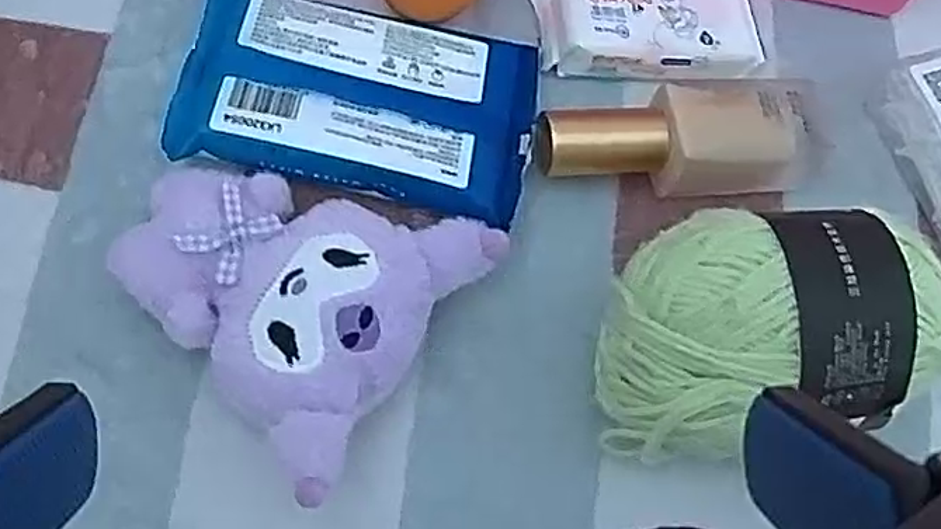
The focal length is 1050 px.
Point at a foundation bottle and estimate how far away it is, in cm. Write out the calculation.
Location: (673, 135)
Edge pixels: (668, 83), (668, 197)
Apparent size = 197 - 83 = 114 px
Real size ≈ 4.1 cm
Distance from the camera = focal length × real size / apparent size = 1050 × 4.1 / 114 = 37.8 cm
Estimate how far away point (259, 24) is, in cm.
37.2
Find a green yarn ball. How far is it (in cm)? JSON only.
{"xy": [788, 333], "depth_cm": 26.2}
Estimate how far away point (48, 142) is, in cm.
37.3
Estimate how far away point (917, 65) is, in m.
0.393
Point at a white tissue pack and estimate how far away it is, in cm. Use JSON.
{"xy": [646, 21], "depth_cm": 39.8}
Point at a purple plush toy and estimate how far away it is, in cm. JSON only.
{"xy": [309, 317], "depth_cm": 28.8}
